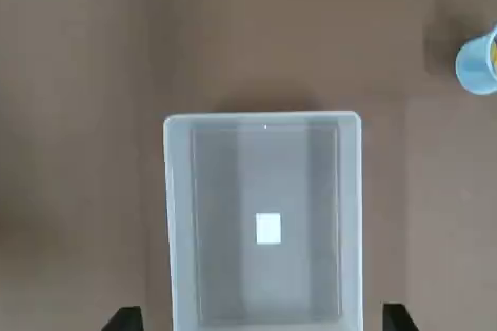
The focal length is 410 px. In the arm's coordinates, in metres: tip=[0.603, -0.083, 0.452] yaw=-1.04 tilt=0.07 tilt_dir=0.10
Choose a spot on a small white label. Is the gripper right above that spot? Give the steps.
Small white label: pixel (267, 222)
Spot straight below the gripper: (274, 187)
Offset right in the picture ≈ -0.011 m
Offset up in the picture ≈ -0.053 m
Picture right, in the arm's axes = (cos(yaw), sin(yaw)) = (cos(-1.04), sin(-1.04)) = (0.506, -0.862)
Picture up, in the arm's axes = (-sin(yaw), cos(yaw)) = (0.862, 0.506)
Move = offset right × picture right + offset up × picture up = -0.011 × (0.506, -0.862) + (-0.053) × (0.862, 0.506) = (-0.051, -0.017) m
New position = tip + move = (0.603, -0.083) + (-0.051, -0.017) = (0.552, -0.100) m
Length of the move = √((-0.051)² + (-0.017)²) = 0.054 m
Lined up (within 0.02 m)? 0.054 ≥ 0.02, so no
